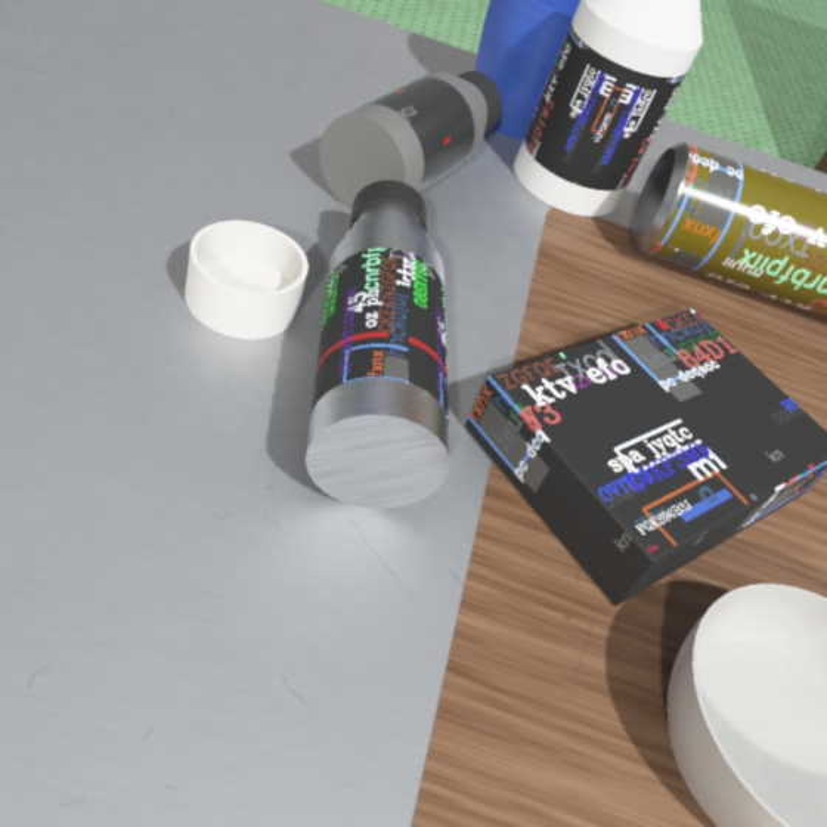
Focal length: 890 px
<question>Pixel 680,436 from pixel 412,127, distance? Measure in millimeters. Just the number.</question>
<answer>169</answer>
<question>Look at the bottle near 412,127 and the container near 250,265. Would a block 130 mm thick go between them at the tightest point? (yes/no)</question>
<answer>no</answer>
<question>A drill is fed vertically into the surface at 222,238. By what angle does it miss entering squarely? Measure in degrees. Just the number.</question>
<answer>90</answer>
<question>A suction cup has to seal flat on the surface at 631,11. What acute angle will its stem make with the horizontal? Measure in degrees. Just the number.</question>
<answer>32</answer>
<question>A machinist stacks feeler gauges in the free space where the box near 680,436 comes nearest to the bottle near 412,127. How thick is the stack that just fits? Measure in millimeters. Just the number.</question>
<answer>104</answer>
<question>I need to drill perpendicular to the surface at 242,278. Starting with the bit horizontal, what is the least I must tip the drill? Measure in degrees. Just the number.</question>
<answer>90</answer>
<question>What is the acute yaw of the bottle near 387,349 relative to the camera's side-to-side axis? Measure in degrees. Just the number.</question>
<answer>90</answer>
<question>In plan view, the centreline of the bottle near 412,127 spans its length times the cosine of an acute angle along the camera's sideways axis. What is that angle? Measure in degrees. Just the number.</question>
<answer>58</answer>
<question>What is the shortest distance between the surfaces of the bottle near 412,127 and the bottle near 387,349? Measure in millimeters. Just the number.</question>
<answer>17</answer>
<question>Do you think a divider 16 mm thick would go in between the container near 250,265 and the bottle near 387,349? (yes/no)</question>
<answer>no</answer>
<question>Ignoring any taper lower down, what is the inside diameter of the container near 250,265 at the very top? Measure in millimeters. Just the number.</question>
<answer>38</answer>
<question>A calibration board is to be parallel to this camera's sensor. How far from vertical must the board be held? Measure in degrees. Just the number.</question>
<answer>44</answer>
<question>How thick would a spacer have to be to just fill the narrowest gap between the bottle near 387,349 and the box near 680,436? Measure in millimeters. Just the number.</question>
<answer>14</answer>
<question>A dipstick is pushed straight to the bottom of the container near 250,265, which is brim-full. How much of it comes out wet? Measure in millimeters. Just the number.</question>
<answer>15</answer>
